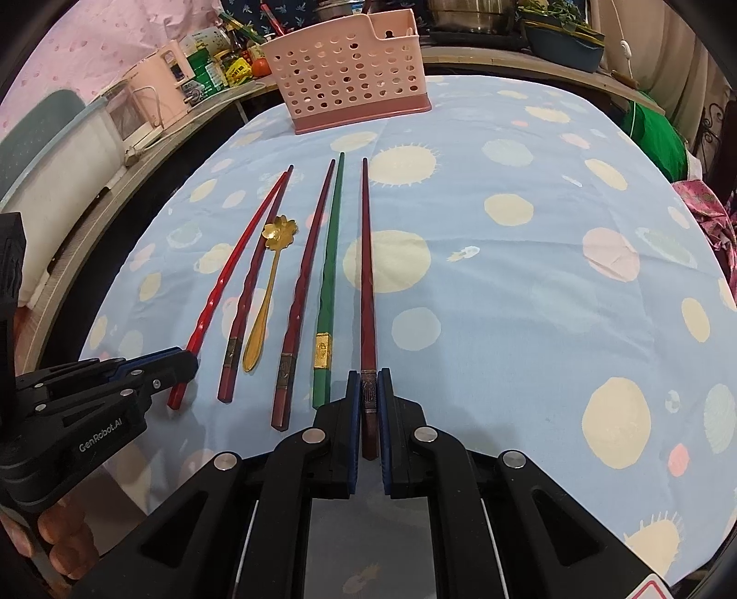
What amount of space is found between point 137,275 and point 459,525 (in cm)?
35.6

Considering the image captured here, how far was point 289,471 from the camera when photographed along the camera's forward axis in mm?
62

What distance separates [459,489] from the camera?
56mm

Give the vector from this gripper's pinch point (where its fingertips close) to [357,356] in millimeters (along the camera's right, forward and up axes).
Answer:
(-8, 12, 13)

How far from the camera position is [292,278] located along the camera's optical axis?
0.586ft

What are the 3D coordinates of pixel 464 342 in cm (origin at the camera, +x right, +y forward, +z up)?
(4.5, 13.2, -1.6)

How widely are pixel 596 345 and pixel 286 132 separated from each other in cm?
42.7

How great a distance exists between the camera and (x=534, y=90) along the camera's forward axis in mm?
312

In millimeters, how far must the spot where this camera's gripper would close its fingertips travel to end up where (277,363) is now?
56

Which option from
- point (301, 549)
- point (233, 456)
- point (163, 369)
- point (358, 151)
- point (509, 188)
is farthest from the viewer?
point (358, 151)

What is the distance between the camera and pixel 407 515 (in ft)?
0.315

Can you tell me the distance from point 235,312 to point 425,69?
626 mm

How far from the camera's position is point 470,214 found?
0.175 m

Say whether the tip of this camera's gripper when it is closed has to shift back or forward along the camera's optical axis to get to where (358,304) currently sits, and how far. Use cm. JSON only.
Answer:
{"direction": "forward", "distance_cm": 2.7}

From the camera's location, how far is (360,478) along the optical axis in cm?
10.9

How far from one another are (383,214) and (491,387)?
13.4 centimetres

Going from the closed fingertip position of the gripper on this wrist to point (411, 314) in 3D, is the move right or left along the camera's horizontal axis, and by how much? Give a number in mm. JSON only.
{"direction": "right", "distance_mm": 20}

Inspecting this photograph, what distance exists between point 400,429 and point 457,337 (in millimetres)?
65

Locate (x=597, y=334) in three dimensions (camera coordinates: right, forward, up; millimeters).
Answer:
(119, 115, -13)

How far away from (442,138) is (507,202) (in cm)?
11.2

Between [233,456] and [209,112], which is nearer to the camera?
[233,456]

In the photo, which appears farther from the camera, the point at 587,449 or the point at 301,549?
the point at 587,449

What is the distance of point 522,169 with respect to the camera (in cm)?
19.0

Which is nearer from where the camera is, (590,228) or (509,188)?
(590,228)

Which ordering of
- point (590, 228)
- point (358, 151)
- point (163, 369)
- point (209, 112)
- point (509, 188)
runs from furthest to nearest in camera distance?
point (209, 112)
point (358, 151)
point (509, 188)
point (590, 228)
point (163, 369)

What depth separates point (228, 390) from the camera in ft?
0.468

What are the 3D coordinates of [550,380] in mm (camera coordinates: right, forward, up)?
(84, 111, -33)
